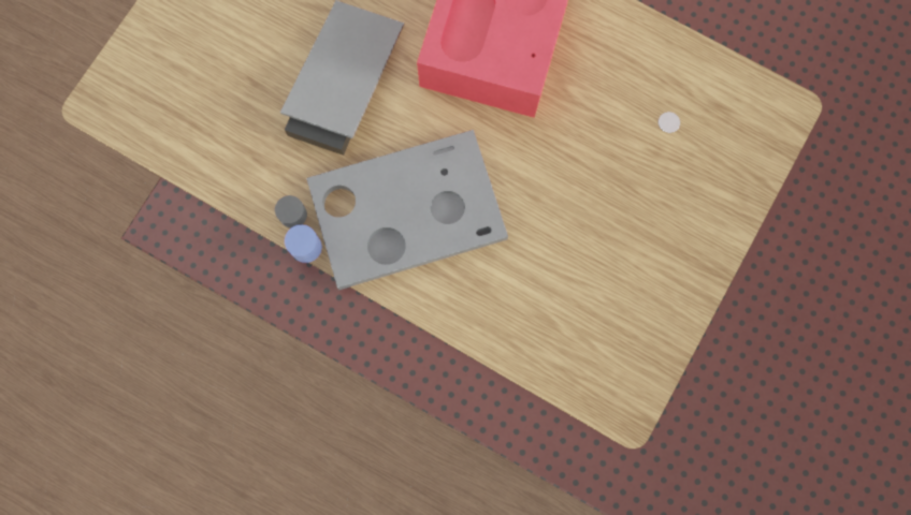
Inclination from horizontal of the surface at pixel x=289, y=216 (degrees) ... 1
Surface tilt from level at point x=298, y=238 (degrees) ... 0
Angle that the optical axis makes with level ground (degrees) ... 78
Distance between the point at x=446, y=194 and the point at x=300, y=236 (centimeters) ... 14.6
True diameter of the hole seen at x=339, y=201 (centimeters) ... 3.2
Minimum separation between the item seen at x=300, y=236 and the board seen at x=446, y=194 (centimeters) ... 0.5
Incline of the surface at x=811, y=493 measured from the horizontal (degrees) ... 0
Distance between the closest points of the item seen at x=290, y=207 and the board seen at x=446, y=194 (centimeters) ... 0.9
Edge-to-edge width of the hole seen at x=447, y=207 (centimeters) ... 3.3
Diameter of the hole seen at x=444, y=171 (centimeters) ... 0.8
